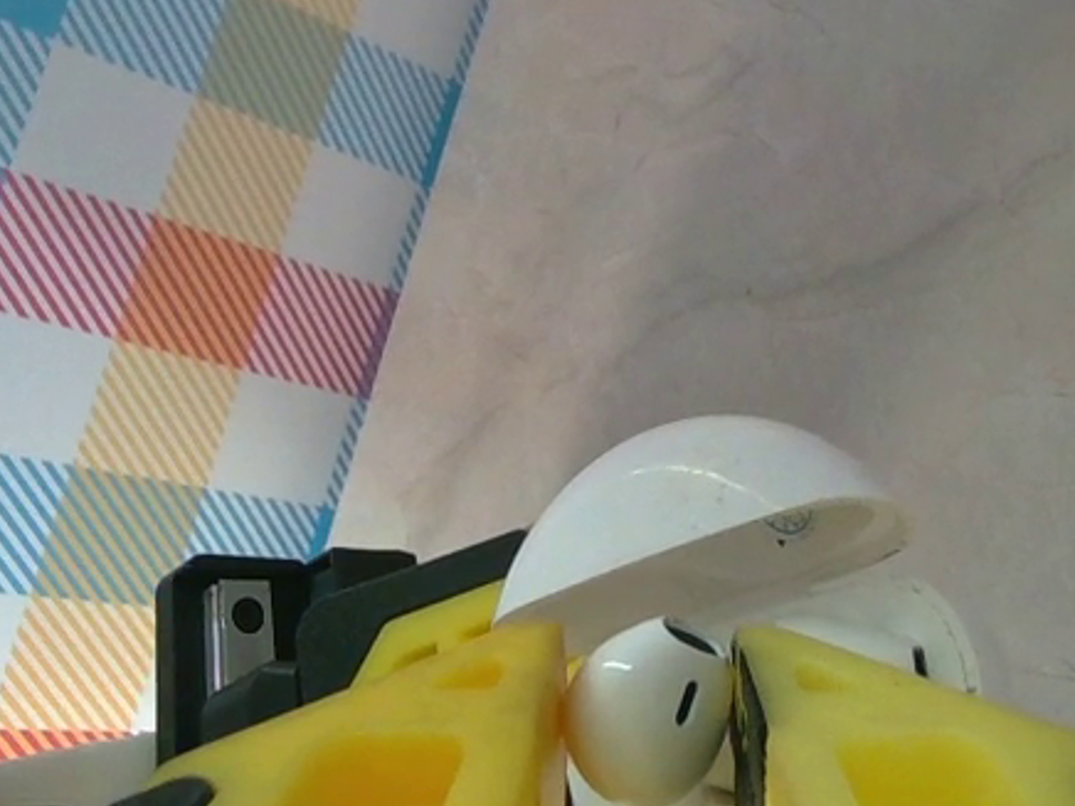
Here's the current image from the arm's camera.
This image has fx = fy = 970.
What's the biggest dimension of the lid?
4.0 centimetres.

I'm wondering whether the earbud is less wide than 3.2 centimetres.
Yes.

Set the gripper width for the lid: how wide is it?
2.0 centimetres.

